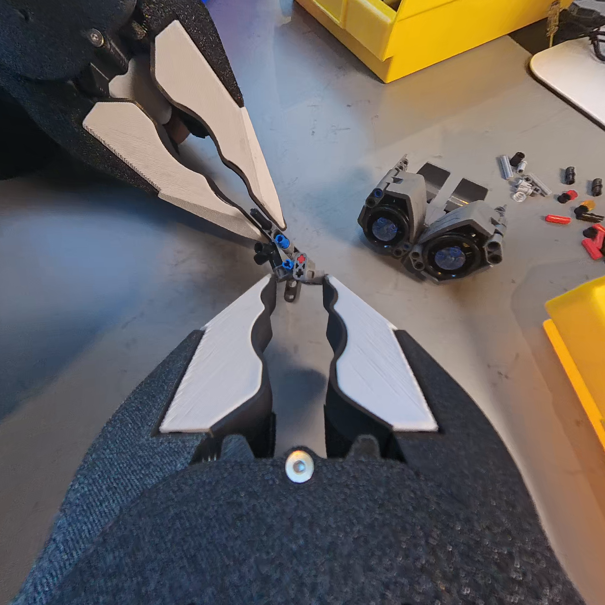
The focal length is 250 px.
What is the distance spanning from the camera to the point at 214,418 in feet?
0.211

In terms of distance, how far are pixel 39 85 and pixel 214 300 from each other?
12.5cm

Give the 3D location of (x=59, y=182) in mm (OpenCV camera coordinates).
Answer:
(-200, -98, 209)

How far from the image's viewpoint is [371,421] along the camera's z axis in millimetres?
65

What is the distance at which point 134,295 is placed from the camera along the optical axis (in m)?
0.176

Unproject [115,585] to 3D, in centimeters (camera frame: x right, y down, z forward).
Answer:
(-2.8, 4.2, 3.8)

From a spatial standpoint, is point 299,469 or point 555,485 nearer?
point 299,469

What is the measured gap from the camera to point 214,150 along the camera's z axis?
8.75 inches

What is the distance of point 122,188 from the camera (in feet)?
0.680

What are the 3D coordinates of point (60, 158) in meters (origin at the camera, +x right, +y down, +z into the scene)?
(-0.209, -0.125, 0.219)

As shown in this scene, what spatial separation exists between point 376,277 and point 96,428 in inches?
7.77

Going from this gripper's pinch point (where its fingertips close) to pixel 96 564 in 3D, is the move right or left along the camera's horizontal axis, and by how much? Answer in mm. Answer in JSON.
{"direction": "left", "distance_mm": 32}

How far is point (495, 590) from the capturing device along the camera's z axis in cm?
3.8

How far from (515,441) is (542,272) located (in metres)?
0.119

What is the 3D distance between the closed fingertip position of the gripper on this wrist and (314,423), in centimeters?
8.6

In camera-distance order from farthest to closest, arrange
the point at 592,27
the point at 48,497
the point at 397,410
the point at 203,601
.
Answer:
1. the point at 592,27
2. the point at 48,497
3. the point at 397,410
4. the point at 203,601

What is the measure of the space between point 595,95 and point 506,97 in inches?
3.18

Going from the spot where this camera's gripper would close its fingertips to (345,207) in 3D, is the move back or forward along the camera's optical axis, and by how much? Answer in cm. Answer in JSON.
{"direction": "forward", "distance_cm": 4.9}

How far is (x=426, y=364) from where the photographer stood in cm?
8.0

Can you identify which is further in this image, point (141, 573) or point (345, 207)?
point (345, 207)

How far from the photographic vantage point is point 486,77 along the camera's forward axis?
25.7cm

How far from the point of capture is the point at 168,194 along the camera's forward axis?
0.440 feet

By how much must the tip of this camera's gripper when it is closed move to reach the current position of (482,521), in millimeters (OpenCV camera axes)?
(32, 53, -108)

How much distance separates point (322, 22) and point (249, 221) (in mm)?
298

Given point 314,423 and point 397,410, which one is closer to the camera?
point 397,410

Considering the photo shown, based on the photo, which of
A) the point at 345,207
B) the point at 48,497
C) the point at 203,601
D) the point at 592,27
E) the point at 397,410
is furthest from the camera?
the point at 592,27

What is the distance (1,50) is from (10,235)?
14.2 cm
